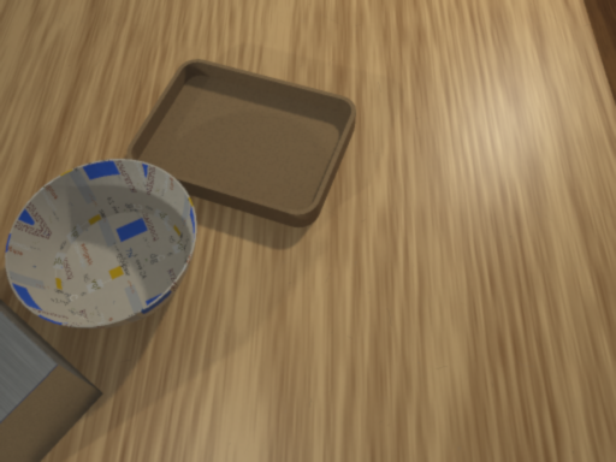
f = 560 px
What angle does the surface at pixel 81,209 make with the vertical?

approximately 23°

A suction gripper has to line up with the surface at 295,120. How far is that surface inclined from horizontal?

approximately 0°

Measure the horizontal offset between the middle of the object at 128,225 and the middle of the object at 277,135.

approximately 13.6 cm

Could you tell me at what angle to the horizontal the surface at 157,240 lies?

approximately 0°

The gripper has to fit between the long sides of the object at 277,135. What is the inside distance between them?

approximately 11.1 cm

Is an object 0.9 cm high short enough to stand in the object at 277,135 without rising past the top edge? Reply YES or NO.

YES

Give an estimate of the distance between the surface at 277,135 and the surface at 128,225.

approximately 13.7 cm

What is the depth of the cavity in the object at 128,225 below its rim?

approximately 4.4 cm

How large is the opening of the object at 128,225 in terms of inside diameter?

approximately 12.2 cm

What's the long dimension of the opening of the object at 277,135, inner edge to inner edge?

approximately 15.0 cm

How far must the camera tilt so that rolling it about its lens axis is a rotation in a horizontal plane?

approximately 29°

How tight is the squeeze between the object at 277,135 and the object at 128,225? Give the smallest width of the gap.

approximately 1.7 cm

